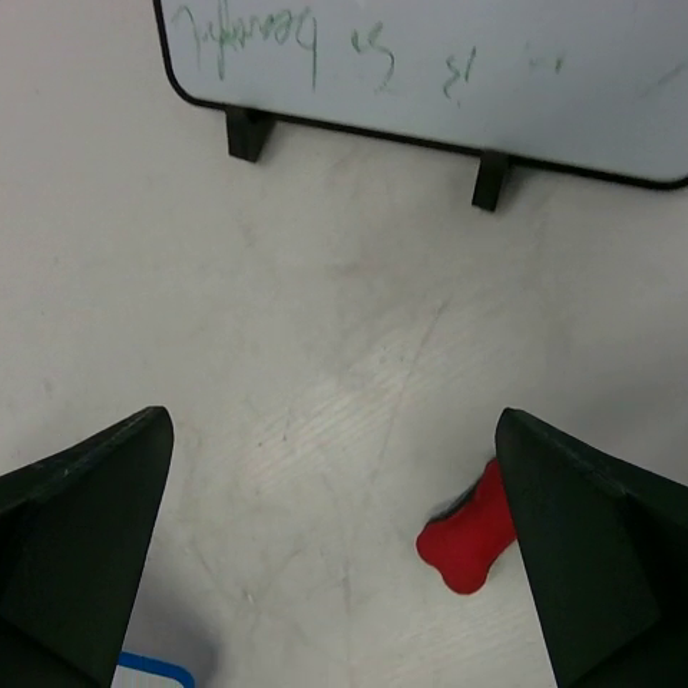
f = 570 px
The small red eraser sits 16 cm from the gripper's fingertips.
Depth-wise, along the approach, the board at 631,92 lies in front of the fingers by 16 cm.
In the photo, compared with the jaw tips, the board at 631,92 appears higher.
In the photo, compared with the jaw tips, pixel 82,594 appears lower.
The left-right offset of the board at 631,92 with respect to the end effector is 13 cm to the right.
